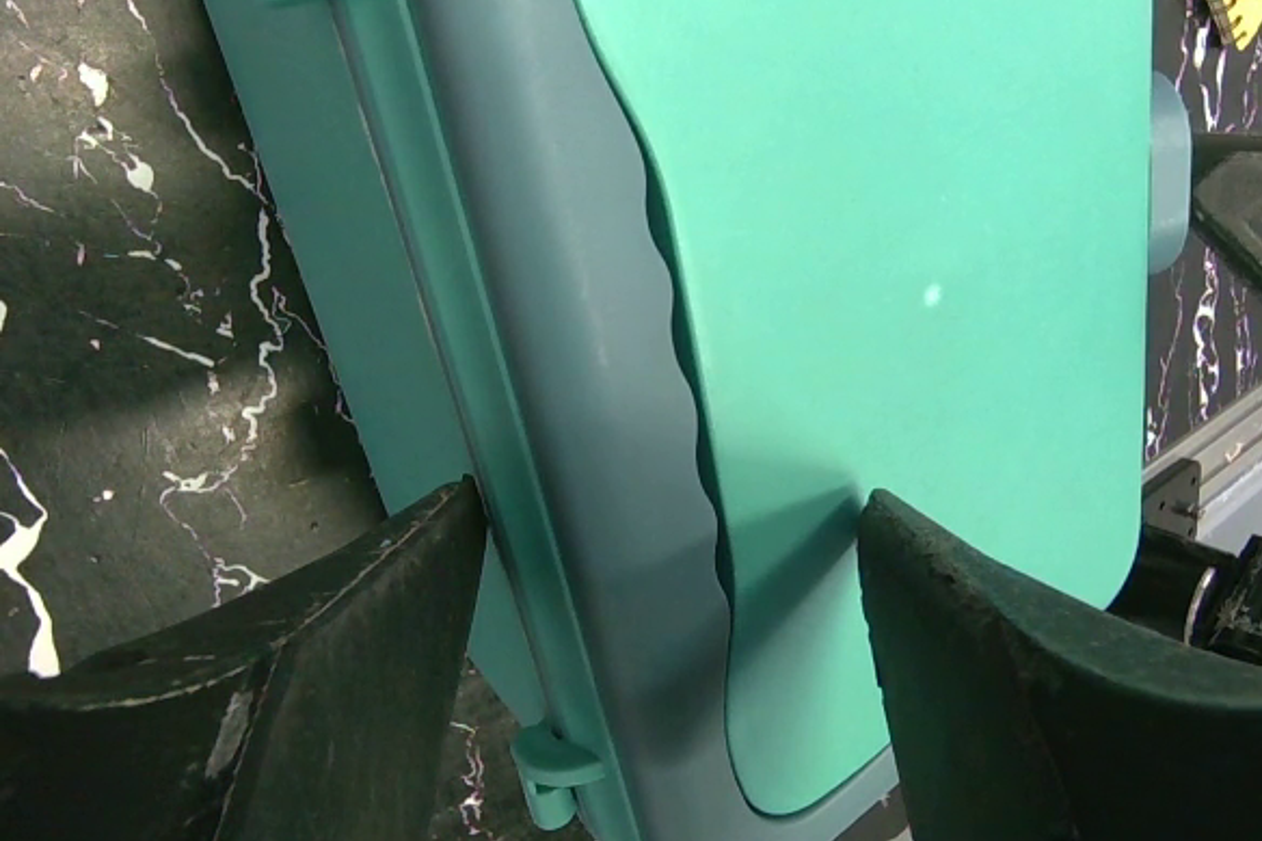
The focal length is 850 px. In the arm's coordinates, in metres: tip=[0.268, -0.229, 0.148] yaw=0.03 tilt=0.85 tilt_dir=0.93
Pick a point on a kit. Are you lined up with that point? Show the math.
Kit: at (867, 199)
Going straight down, the gripper lands at: (665, 504)
Gap right in the image ~ 0.024 m
Gap up in the image ~ 0.052 m
Image right, in the arm's axes = (cos(yaw), sin(yaw)) = (cos(0.03), sin(0.03)) = (1.000, 0.030)
Image up, in the arm's axes = (-sin(yaw), cos(yaw)) = (-0.030, 1.000)
Move = gap right * image right + gap up * image up = 0.024 * (1.000, 0.030) + 0.052 * (-0.030, 1.000) = (0.022, 0.053) m
New position = tip + move = (0.268, -0.229) + (0.022, 0.053) = (0.290, -0.176) m
Distance to move = sqrt(0.022**2 + 0.053**2) = 0.057 m
Lined up (within 0.02 m)? 0.057 >= 0.02, so no
